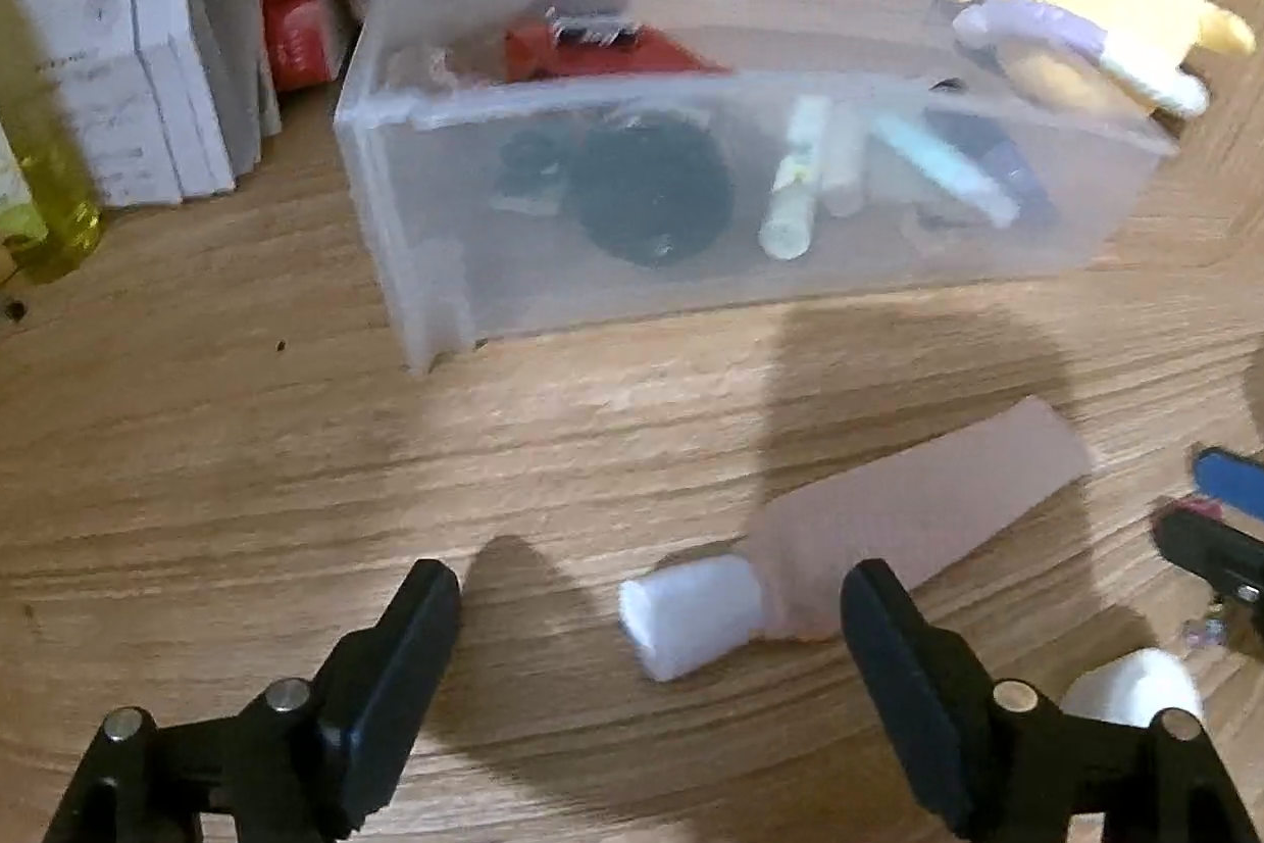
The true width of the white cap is one inch.
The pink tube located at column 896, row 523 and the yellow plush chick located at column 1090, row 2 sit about thirteen inches from each other.
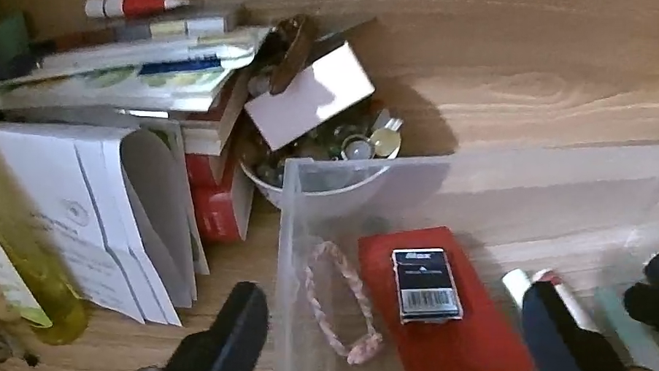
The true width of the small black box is one inch.
